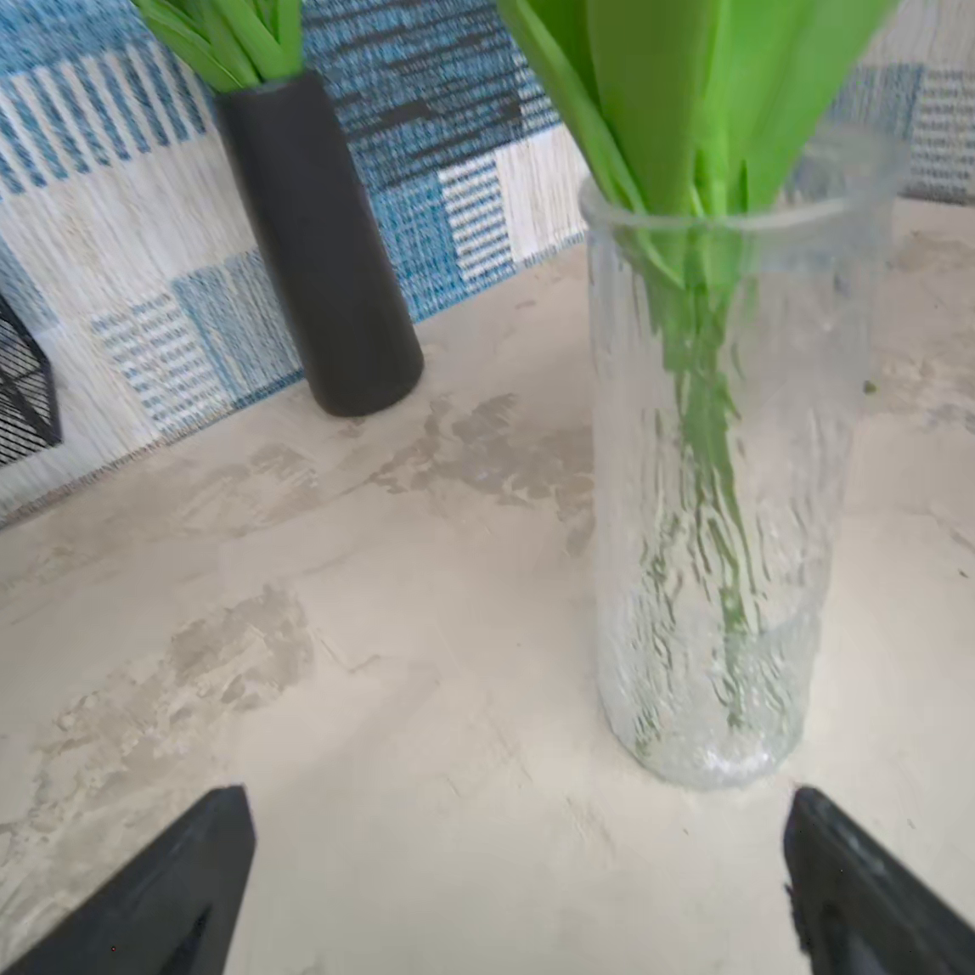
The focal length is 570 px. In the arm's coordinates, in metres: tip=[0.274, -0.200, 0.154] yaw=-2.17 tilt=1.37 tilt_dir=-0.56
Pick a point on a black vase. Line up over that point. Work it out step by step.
Black vase: pixel (314, 224)
Going straight down, the gripper lands: below the image
Error right in the image ≈ -0.126 m
Error up in the image ≈ 0.362 m
Image right, in the arm's axes = (cos(yaw), sin(yaw)) = (cos(-2.17), sin(-2.17)) = (-0.564, -0.826)
Image up, in the arm's axes = (-sin(yaw), cos(yaw)) = (0.826, -0.564)
Move = error right × image right + error up × image up = -0.126 × (-0.564, -0.826) + 0.362 × (0.826, -0.564) = (0.370, -0.100) m
Target = tip + move = (0.274, -0.200) + (0.370, -0.100) = (0.644, -0.300) m
Distance to move = √(0.370² + (-0.100)²) = 0.383 m
Lined up before the move (within 0.02 m)? 0.383 ≥ 0.02, so no
